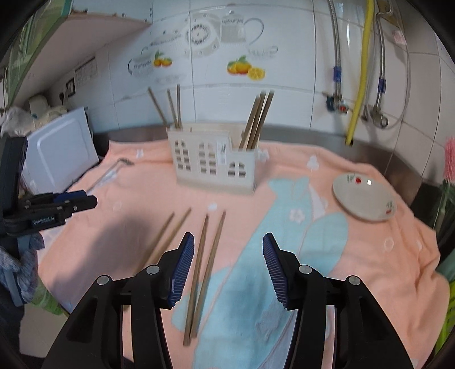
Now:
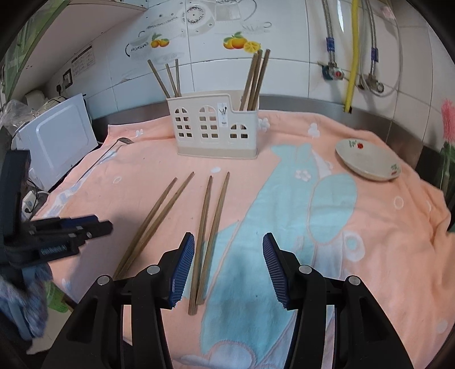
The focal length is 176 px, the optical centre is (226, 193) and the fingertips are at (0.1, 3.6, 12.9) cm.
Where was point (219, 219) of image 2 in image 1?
[213, 260]
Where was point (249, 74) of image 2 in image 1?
[251, 116]
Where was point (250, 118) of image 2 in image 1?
[249, 158]
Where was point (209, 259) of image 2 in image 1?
[202, 299]
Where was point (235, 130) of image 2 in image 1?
[233, 168]
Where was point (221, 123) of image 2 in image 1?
[220, 161]
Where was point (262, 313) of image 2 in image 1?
[245, 349]
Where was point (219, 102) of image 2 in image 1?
[218, 140]
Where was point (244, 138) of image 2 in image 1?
[242, 176]
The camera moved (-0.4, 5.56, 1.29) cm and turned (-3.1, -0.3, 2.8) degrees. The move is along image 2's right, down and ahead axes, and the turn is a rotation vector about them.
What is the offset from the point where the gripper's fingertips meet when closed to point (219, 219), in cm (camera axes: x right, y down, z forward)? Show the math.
Match in image 1: (213, 260)
Lens distortion: too large to triangulate
Estimated depth: about 24.8 cm
Right of the camera = (x - centre x) * depth / focal length = (219 - 226) * 24.8 / 176 = -1.0 cm
Down from the camera = (y - centre y) * depth / focal length = (219 - 193) * 24.8 / 176 = 3.7 cm
From the fingertips = (right, down, depth) - fingertips = (-1.0, 3.7, 24.8) - (0.1, 3.6, 12.9) = (-1.1, 0.1, 11.9) cm
Between the fingers? no
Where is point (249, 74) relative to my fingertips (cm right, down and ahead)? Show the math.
Match in image 1: (251, 116)
Lens distortion: too large to triangulate
Estimated depth: about 22.6 cm
Right of the camera: about 3.5 cm
Down from the camera: about -18.6 cm
From the fingertips = (right, down, depth) - fingertips = (3.5, -18.6, 22.6) - (0.1, 3.6, 12.9) = (3.4, -22.2, 9.7) cm
Between the fingers? no
